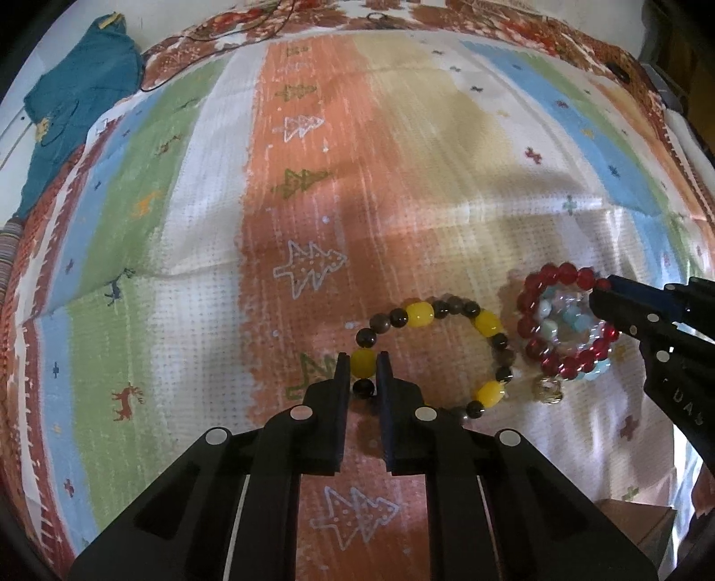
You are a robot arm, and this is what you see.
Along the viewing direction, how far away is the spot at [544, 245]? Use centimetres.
Around 15.0 centimetres.

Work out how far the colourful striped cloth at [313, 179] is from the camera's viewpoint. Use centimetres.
Around 17.0 centimetres.

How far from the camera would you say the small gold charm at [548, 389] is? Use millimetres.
Around 121 millimetres.

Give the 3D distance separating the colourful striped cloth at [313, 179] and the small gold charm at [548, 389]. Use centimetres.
Around 19.5 centimetres.

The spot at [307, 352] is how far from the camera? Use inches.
Around 5.3 inches.

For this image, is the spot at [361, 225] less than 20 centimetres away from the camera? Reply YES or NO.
YES.

